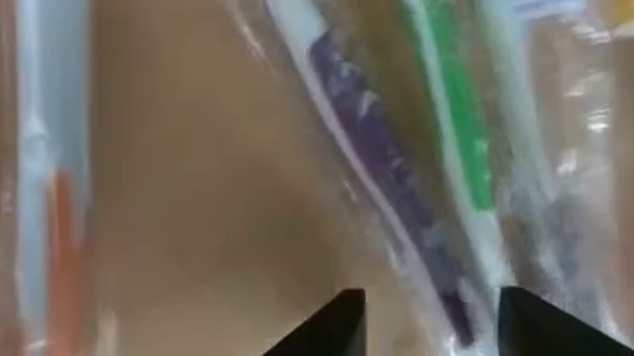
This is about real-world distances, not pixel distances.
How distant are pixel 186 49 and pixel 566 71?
67mm

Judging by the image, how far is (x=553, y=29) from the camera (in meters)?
0.104

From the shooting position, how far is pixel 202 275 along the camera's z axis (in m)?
0.100

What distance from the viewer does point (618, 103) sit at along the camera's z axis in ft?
0.363

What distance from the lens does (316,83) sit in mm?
98

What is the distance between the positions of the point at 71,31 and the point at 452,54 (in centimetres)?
5.9

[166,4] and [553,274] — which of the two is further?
[553,274]

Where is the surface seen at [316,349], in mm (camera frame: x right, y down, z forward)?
(0, 23, 78)

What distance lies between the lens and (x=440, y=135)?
0.104 metres

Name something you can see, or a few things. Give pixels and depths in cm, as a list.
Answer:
- purple grip (384,142): 10.2 cm

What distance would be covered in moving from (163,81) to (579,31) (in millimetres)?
74

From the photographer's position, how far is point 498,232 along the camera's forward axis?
0.360ft

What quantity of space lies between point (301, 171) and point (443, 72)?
30 millimetres

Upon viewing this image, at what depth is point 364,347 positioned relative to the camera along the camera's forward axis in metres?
0.094

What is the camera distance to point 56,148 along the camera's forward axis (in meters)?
0.091

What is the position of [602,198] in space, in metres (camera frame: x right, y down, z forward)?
(0.058, 0.004, 0.114)
